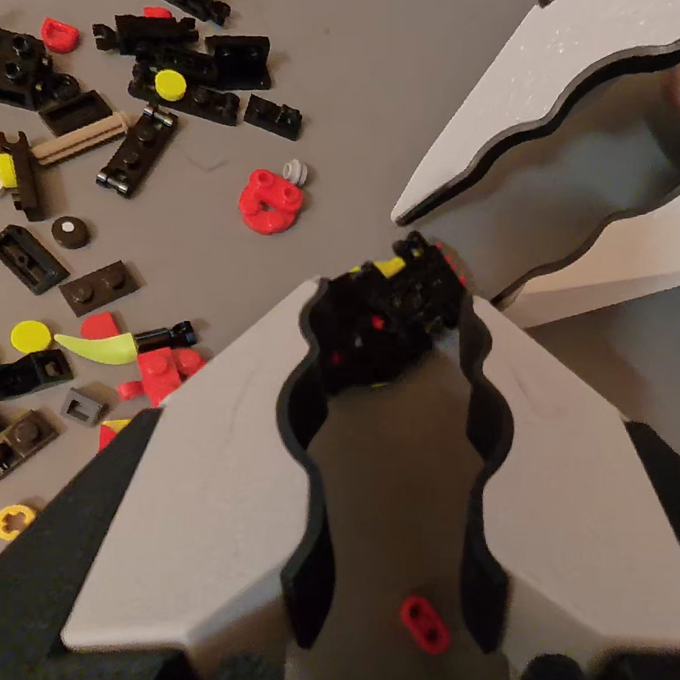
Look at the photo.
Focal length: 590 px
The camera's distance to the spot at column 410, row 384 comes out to 18 centimeters.
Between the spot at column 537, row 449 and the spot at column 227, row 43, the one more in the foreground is the spot at column 537, row 449.
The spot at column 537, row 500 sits 8 centimeters from the camera.
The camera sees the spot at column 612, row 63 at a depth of 13 centimeters.
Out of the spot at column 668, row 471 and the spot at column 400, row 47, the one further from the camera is the spot at column 400, row 47.
